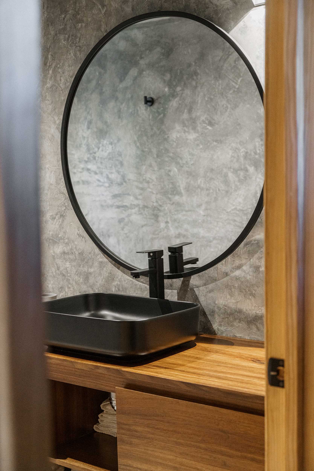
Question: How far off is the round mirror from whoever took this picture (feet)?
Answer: It's about 7 feet away.

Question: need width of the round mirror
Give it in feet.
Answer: Just about 3 feet.

